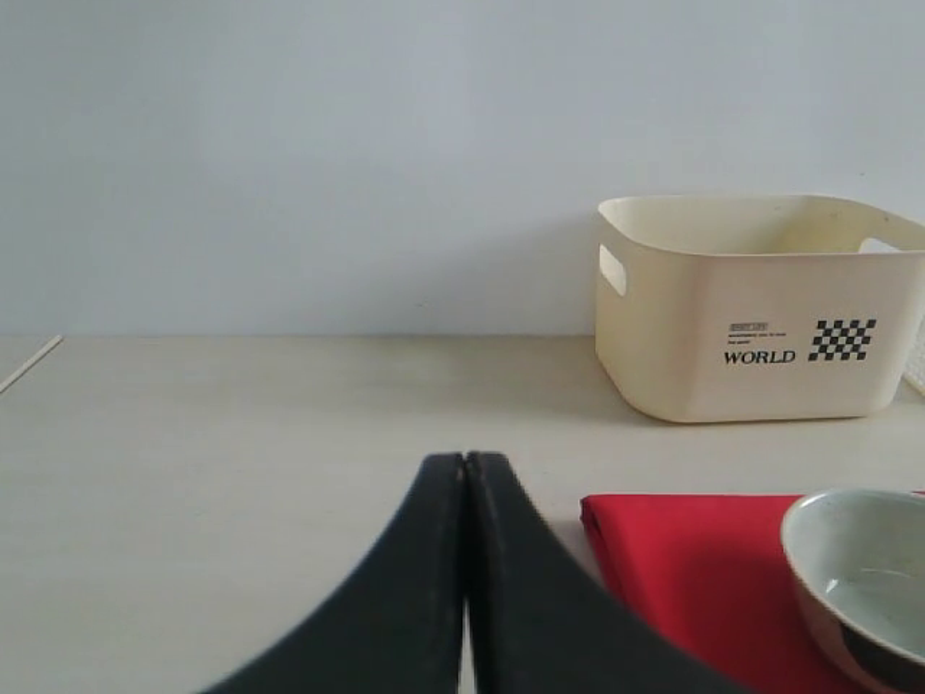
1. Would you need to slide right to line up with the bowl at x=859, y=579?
Yes.
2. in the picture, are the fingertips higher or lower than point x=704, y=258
In the picture, the fingertips appear lower than point x=704, y=258.
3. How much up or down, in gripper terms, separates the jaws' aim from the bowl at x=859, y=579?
It's 16.7 centimetres down.
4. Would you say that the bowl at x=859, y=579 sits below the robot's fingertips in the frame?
Yes.
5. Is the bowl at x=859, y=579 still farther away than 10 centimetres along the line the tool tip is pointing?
Yes.
